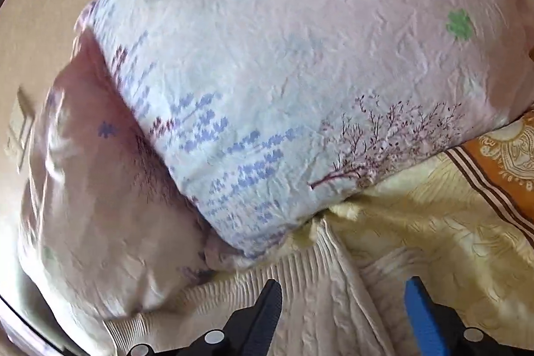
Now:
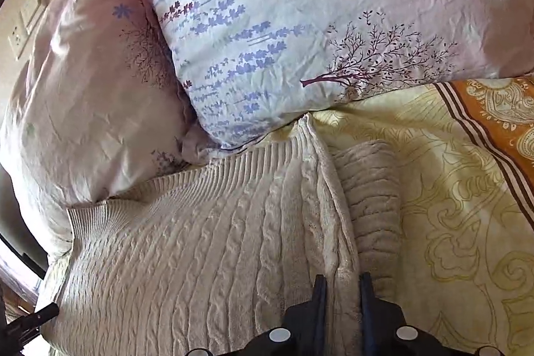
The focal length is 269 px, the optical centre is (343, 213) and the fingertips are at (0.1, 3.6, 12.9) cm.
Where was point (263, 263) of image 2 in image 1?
out of view
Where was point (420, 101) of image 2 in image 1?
[436, 176]
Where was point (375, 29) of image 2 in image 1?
[372, 114]
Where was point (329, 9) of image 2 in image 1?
[318, 105]
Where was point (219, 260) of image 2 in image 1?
out of view
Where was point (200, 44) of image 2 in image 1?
[195, 162]
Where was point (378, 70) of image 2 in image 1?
[385, 155]
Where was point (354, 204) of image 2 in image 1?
[393, 328]
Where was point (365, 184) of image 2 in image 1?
[400, 304]
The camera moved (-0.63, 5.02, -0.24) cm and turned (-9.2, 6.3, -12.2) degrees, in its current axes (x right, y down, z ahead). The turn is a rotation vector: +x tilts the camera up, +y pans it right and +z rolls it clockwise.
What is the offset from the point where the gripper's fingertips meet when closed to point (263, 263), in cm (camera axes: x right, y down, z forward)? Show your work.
Same point in image 1: out of view, so can't triangulate
Depth by eye ≈ 13.7 cm
Right of the camera ≈ -4.3 cm
Down from the camera ≈ 2.6 cm
Offset = (right, down, depth) - fingertips = (-4.3, 2.6, 13.7) - (0.1, 3.6, 12.9) = (-4.4, -1.0, 0.8) cm
Would the fingertips close on that exact spot? maybe
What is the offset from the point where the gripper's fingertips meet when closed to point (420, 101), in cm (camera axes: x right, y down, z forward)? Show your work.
Same point in image 1: (436, 176)
Lens distortion: too large to triangulate
Depth by eye ≈ 22.1 cm
Right of the camera ≈ 6.9 cm
Down from the camera ≈ -10.1 cm
Offset = (right, down, depth) - fingertips = (6.9, -10.1, 22.1) - (0.1, 3.6, 12.9) = (6.8, -13.7, 9.2) cm
Would the fingertips close on that exact spot? no
